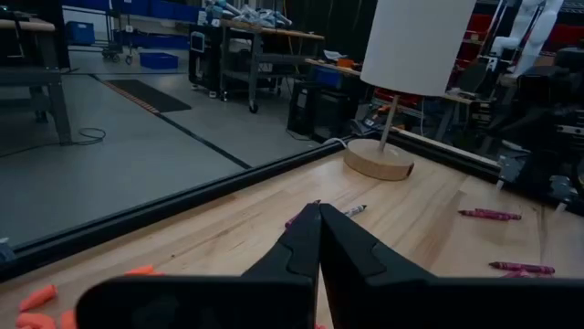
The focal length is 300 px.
**How far should the end effector advance along its axis to be level with the maroon crayon near (502,265) (m)?**
Approx. 0.221 m.

**How do I reposition the tool tip sideways and up or down so it's aimed at the maroon crayon near (502,265) (m)?**
Approximately 0.262 m to the right and 0.196 m down.

